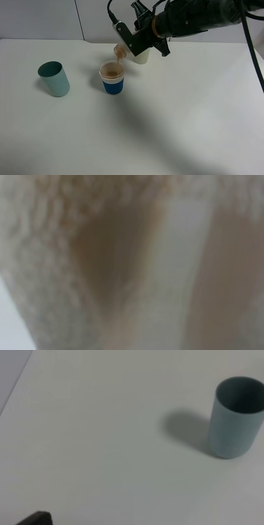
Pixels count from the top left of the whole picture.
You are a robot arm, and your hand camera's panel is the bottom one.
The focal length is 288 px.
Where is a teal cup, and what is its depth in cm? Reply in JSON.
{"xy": [240, 417], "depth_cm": 34.2}
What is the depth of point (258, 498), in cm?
37.8
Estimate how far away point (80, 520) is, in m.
0.365
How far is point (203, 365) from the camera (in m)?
0.551
